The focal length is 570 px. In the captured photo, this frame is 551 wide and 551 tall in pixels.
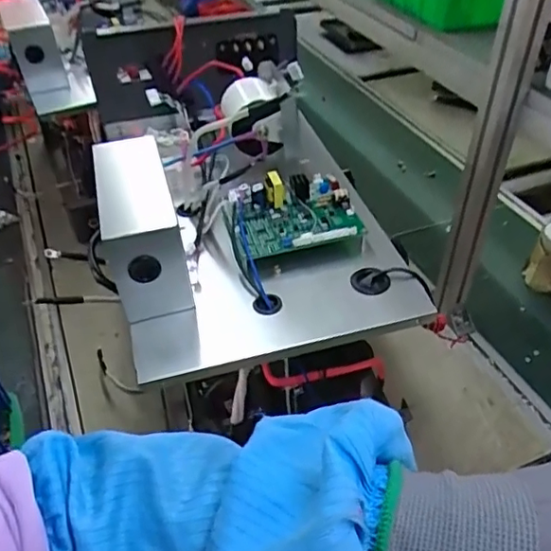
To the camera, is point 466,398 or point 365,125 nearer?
point 466,398

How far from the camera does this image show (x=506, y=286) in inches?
42.04

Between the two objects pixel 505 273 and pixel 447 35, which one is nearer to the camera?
pixel 447 35

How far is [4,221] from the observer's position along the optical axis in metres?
1.207

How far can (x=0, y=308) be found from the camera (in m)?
1.003

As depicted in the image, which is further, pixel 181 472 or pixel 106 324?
pixel 106 324

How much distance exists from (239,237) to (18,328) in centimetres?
52.7

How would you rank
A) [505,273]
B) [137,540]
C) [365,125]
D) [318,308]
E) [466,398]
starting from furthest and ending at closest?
[365,125] > [505,273] > [466,398] > [318,308] > [137,540]

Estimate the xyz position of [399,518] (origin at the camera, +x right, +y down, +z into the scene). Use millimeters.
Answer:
(52, 102, 232)

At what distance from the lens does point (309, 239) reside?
2.140 feet

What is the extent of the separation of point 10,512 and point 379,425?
0.577 feet

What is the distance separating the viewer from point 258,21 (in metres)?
0.892

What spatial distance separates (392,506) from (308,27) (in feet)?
7.022

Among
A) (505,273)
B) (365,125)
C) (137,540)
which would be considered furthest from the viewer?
(365,125)

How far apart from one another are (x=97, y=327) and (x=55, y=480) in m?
0.741

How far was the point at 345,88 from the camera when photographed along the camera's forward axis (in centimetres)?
117.2

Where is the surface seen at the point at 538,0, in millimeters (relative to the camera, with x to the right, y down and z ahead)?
(302, -315, 662)

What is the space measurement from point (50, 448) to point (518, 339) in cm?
93.2

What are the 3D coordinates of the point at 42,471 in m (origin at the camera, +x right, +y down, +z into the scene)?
(-0.114, 0.096, 0.276)

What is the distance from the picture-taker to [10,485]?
273mm

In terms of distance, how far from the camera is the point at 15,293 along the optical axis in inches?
42.11

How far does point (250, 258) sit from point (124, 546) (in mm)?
395

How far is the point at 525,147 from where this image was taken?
1435mm
